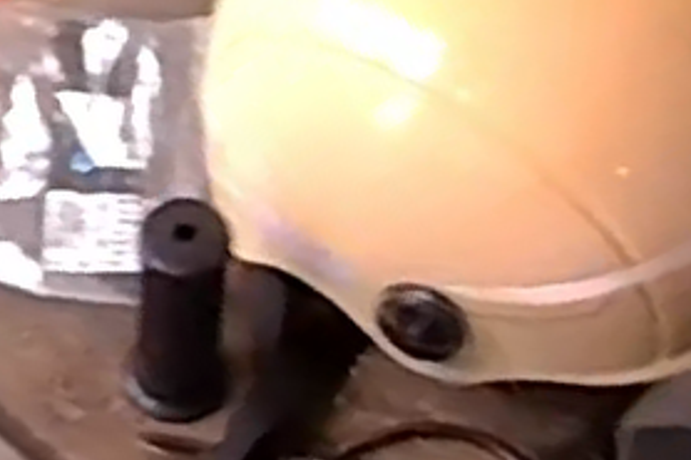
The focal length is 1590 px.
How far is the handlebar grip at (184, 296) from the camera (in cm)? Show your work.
Endpoints: (180, 197), (177, 424)
Actual size ≈ 9.0 cm
Size in pixels = √((180 - 177)² + (424 - 197)²) = 227 px
Distance = focal length · actual size / size in pixels = 1590 · 9.0 / 227 = 63.0 cm
